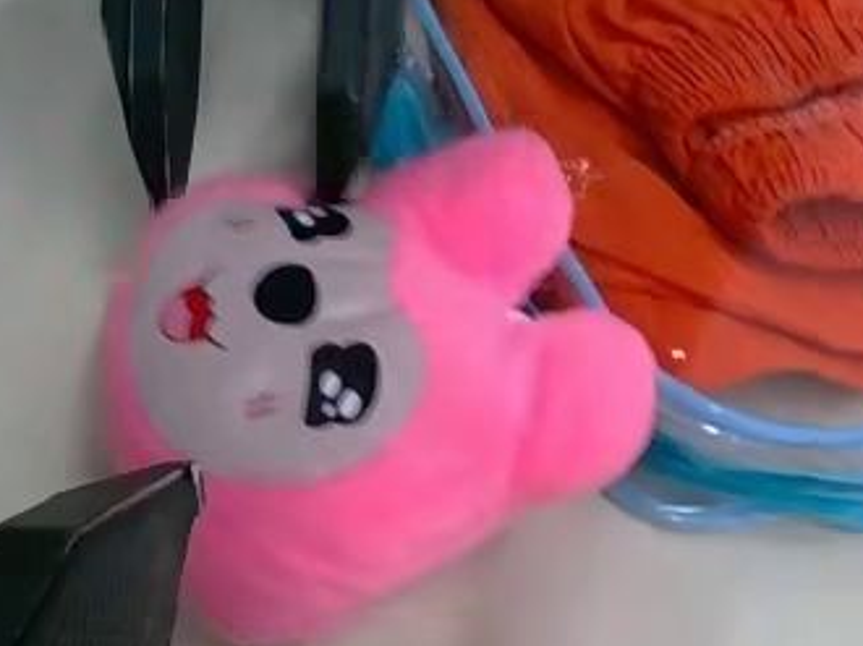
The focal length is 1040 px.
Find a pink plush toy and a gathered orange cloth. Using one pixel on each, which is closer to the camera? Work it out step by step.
Pink plush toy: at (359, 388), depth ≈ 16.5 cm
Gathered orange cloth: at (720, 1), depth ≈ 26.0 cm
Depths: 16.5 < 26.0
Answer: pink plush toy
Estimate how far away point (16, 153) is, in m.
0.240
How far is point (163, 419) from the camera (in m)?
0.166
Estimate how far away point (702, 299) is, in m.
0.227
